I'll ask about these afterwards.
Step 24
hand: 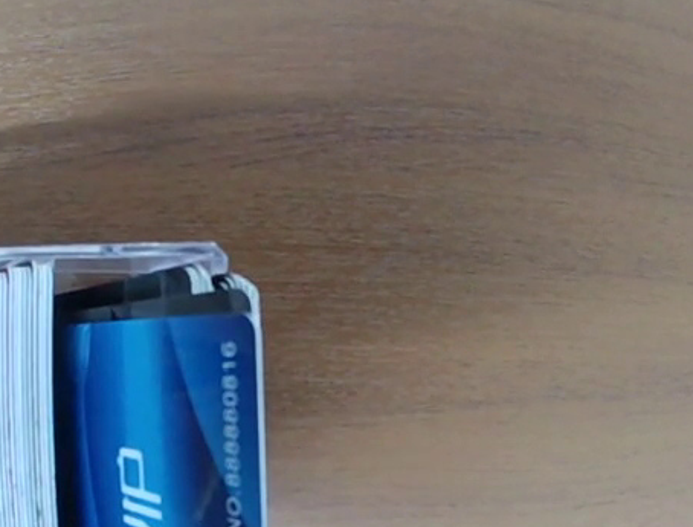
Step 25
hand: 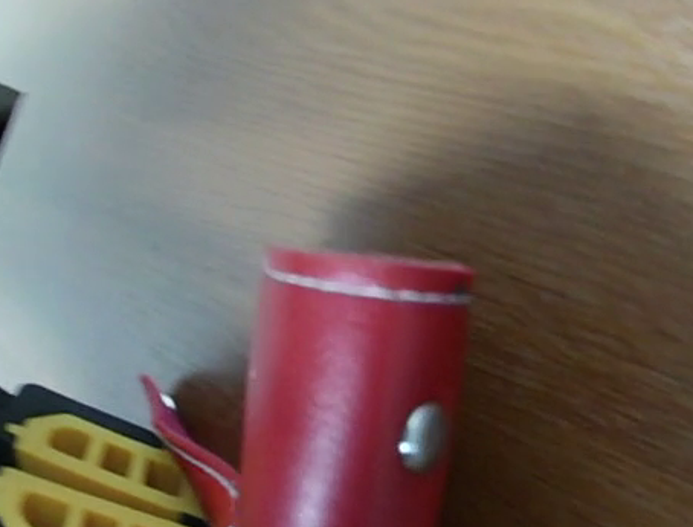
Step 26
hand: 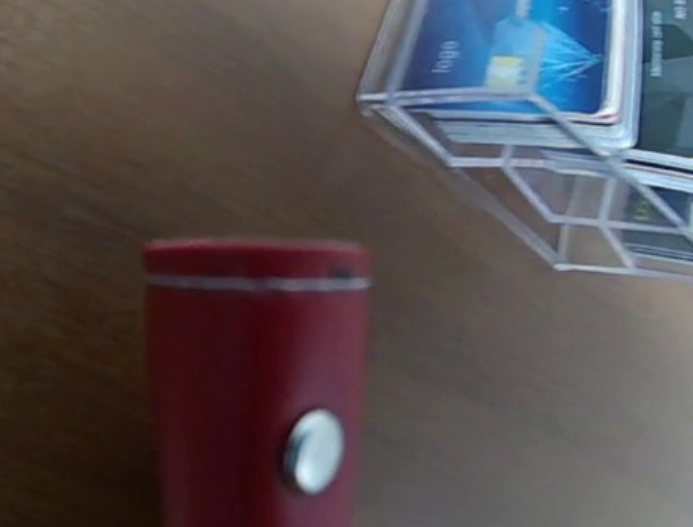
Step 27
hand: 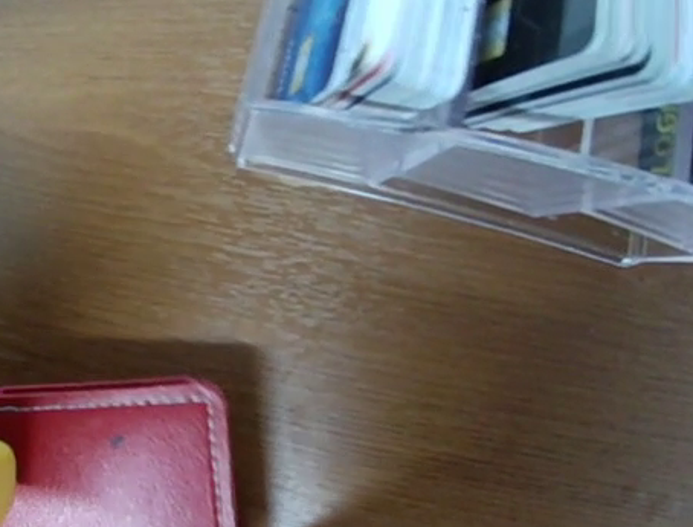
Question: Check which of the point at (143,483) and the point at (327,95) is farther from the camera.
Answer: the point at (143,483)

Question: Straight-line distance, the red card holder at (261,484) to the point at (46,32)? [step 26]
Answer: 116 mm

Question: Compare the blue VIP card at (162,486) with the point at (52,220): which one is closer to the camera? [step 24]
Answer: the blue VIP card at (162,486)

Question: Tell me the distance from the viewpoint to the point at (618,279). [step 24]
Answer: 208 mm

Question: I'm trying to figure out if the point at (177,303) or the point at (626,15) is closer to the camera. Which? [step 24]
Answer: the point at (177,303)

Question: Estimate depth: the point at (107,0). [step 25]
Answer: 219 mm

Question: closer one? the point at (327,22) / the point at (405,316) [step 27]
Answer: the point at (327,22)

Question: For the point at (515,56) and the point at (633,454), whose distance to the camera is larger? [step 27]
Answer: the point at (633,454)

